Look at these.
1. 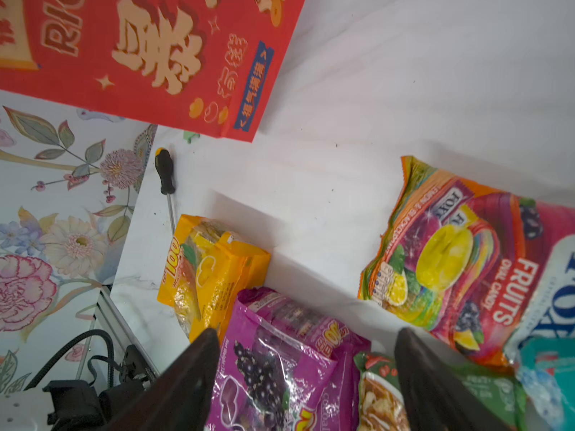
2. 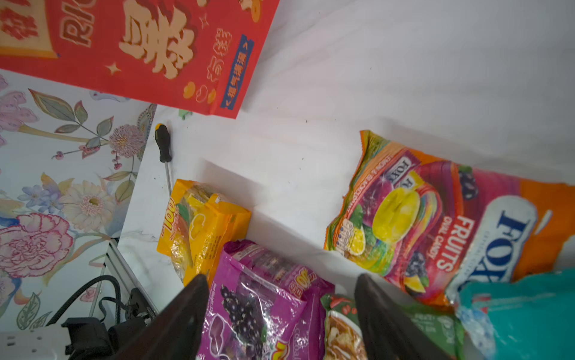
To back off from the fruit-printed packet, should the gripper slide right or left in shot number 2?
Left.
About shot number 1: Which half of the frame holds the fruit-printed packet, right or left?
Right.
